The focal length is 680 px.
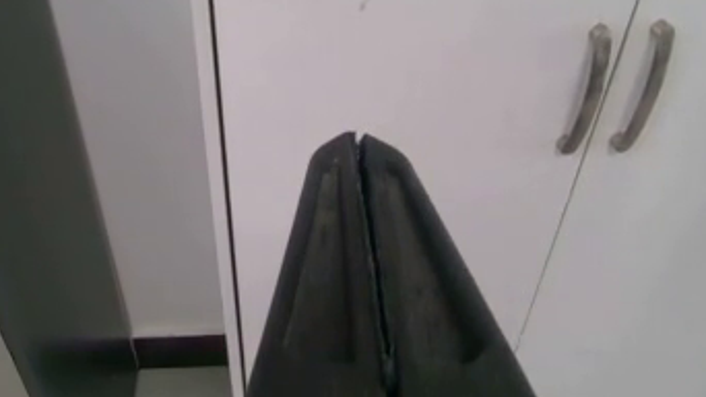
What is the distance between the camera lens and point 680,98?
1.329 feet

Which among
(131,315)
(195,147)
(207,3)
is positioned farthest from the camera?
(131,315)

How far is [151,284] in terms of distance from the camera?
83.1cm

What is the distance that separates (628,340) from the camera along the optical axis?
56.6cm

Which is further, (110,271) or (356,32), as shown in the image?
(110,271)

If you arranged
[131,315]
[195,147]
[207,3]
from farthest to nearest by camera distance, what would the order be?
[131,315] > [195,147] > [207,3]

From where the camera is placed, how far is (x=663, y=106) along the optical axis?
40.7 cm

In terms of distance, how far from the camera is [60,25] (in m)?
0.594

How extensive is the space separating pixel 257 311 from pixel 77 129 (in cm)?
30.3

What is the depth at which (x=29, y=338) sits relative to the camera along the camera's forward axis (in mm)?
517

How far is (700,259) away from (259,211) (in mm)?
316

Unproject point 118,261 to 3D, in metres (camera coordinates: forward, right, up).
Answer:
(0.799, -0.279, -0.075)

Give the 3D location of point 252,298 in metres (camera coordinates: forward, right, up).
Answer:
(0.479, -0.071, -0.070)

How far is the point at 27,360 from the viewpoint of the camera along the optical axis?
20.18 inches

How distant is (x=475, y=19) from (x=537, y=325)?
280 millimetres

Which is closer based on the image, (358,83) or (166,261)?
(358,83)

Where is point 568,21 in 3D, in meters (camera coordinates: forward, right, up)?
(0.362, 0.111, 0.091)

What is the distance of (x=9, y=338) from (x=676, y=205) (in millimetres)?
474

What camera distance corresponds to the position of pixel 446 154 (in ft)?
1.357

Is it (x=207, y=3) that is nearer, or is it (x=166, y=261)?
(x=207, y=3)

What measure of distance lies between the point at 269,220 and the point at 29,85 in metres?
0.247

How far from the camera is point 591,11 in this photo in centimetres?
36.0

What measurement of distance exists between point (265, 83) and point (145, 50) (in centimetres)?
30.4
